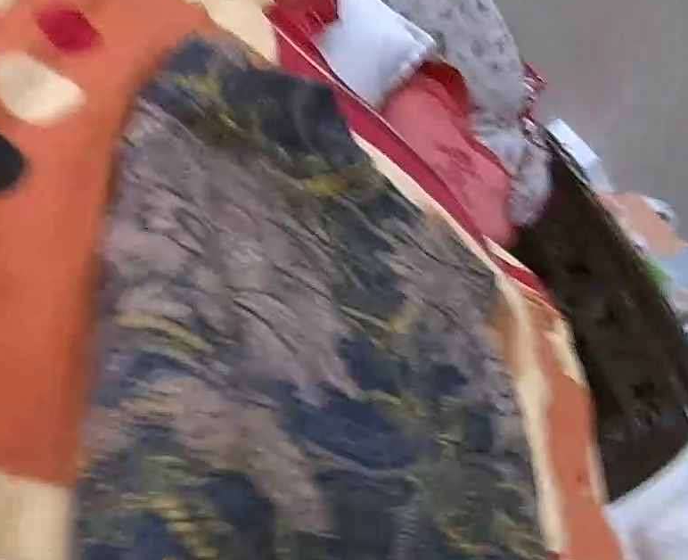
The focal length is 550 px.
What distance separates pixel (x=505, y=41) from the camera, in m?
1.073 metres

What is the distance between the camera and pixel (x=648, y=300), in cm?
118.7 centimetres

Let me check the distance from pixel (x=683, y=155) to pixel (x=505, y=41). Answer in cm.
112.9 centimetres

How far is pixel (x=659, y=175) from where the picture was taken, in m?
1.791 metres

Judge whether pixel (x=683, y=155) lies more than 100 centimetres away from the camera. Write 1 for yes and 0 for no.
1

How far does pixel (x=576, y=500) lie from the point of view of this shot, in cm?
50.0 centimetres

